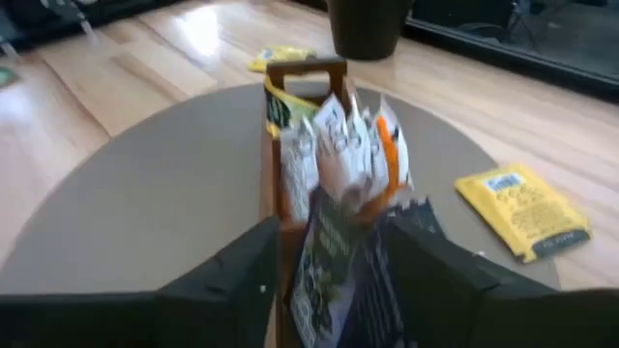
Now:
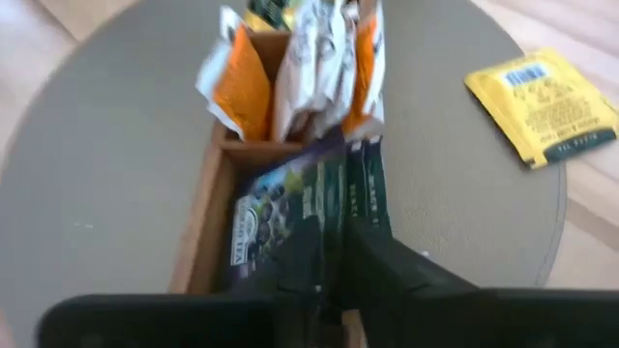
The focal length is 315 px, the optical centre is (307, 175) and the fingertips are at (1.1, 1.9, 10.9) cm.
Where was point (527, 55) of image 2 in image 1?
[501, 167]
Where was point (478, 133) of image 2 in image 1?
[472, 230]
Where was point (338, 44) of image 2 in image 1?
[363, 136]
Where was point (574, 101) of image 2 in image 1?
[548, 205]
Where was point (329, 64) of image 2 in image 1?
[360, 150]
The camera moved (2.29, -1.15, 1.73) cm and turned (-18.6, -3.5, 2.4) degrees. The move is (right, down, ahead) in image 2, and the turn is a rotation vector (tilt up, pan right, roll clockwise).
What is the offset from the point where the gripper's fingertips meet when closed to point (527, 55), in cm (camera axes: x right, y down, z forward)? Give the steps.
In image 1: (501, 167)
Lens distortion: small
With the camera's turn undone = (501, 167) rotated by (18.6, 3.5, -2.4) degrees = (541, 47)
Disparity in x = 541 − 527 = 14 px
Pixels from centre = 541 − 307 = 234 px
Depth = (focal length × move right − pixels from centre × move ahead) / disparity = (315 × 2.29 − 234 × 1.73) / 14 = (721.35 − 404.82) / 14 = 316.53 / 14 = 22.6 cm
Right of the camera ≈ 16.0 cm
Down from the camera ≈ -8.8 cm
Offset = (right, down, depth) − fingertips = (16.0, -8.8, 22.6) − (1.1, 1.9, 10.9) = (14.9, -10.7, 11.7) cm
Would the fingertips close on that exact spot? no
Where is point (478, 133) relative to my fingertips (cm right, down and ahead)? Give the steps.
In image 1: (472, 230)
Lens distortion: small
With the camera's turn undone = (472, 230) rotated by (18.6, 3.5, -2.4) degrees = (498, 119)
Disparity in x = 498 − 478 = 20 px
Pixels from centre = 498 − 307 = 191 px
Depth = (focal length × move right − pixels from centre × move ahead) / disparity = (315 × 2.29 − 191 × 1.73) / 20 = (721.35 − 330.43) / 20 = 390.92 / 20 = 19.5 cm
Right of the camera = (x − centre x) × depth / focal length = (478 − 307) × 19.5 / 315 = 10.6 cm
Down from the camera = (y − centre y) × depth / focal length = (133 − 175) × 19.5 / 315 = -2.6 cm
Offset = (right, down, depth) − fingertips = (10.6, -2.6, 19.5) − (1.1, 1.9, 10.9) = (9.5, -4.5, 8.6) cm
Would the fingertips close on that exact spot? no
